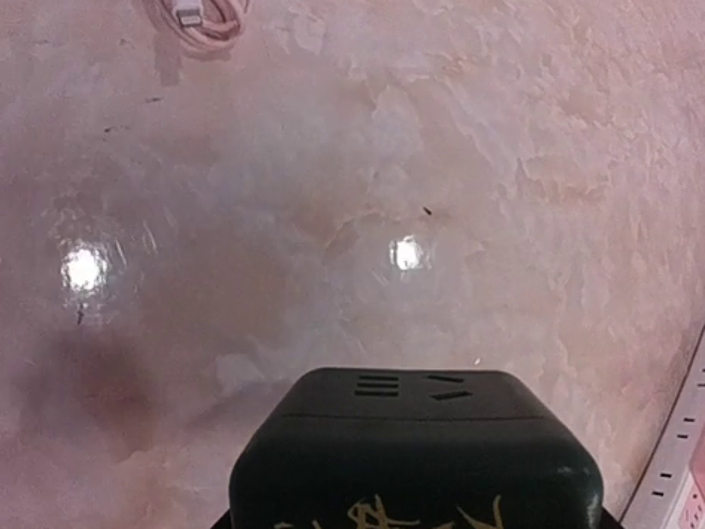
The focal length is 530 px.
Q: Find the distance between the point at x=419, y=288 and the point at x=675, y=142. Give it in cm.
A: Estimated: 27.1 cm.
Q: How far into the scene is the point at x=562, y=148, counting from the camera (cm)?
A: It's roughly 26.0 cm from the lens.
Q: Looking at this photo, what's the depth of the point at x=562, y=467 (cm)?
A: It's roughly 6.7 cm from the lens.
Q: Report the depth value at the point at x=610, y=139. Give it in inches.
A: It's about 11.3 in away.
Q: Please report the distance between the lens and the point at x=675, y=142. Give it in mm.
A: Maybe 334 mm.
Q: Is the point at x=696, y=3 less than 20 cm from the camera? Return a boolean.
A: false
